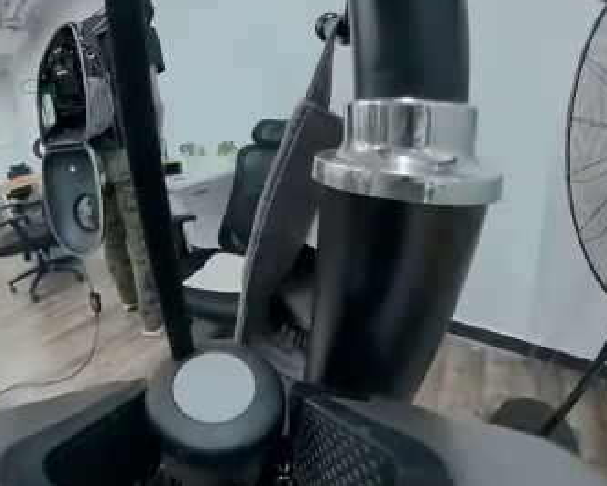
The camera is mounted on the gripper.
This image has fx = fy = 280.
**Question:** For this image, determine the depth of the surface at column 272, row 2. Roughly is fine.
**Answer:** Relative to the camera, the surface at column 272, row 2 sits at a depth of 46 in.

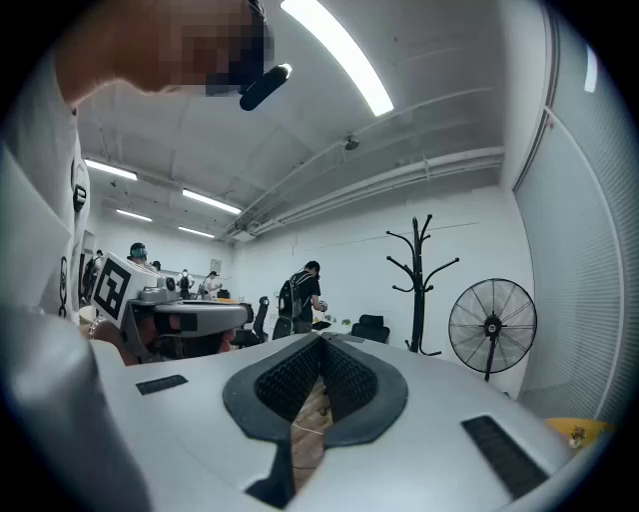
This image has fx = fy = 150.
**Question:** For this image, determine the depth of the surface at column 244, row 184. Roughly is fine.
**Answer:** Relative to the camera, the surface at column 244, row 184 sits at a depth of 122 in.

